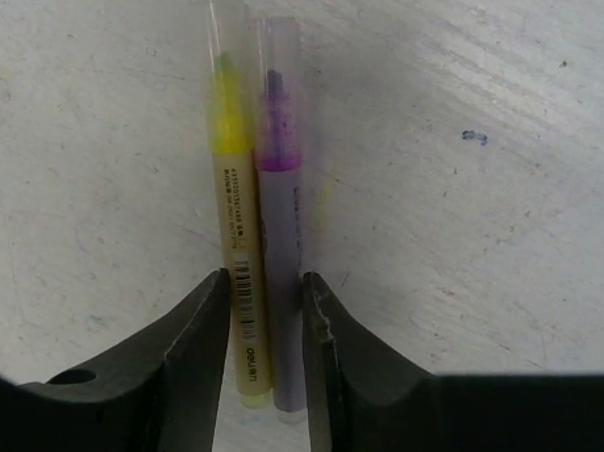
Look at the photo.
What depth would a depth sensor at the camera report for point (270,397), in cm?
16.5

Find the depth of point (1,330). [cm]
17.5

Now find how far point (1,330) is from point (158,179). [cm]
8.3

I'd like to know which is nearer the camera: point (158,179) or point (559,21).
point (559,21)

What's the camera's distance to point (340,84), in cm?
13.9

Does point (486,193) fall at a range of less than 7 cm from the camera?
no

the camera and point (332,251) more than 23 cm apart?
no

